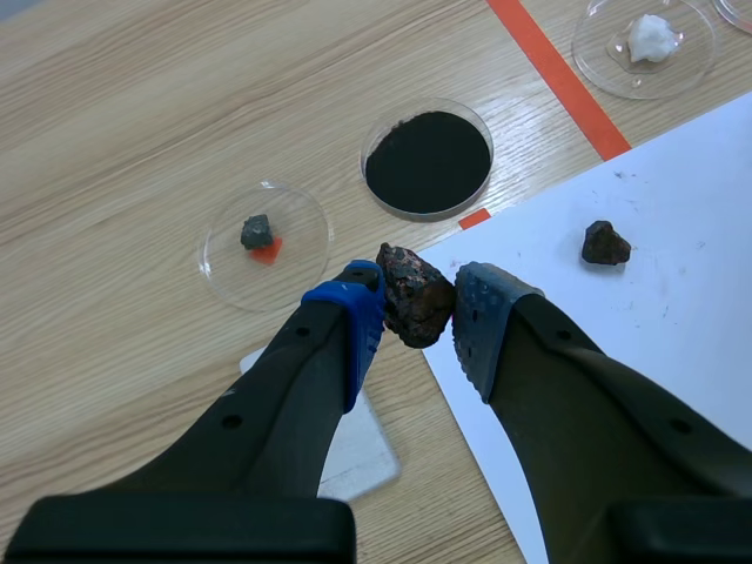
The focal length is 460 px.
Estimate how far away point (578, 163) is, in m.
0.298
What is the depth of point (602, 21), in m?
0.327
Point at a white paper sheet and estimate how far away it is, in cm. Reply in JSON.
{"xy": [670, 314], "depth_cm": 26.3}
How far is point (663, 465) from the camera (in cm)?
6.7
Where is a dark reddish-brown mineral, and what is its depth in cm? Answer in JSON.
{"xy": [604, 247], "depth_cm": 26.4}
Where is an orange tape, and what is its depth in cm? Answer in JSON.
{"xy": [604, 135], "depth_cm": 30.1}
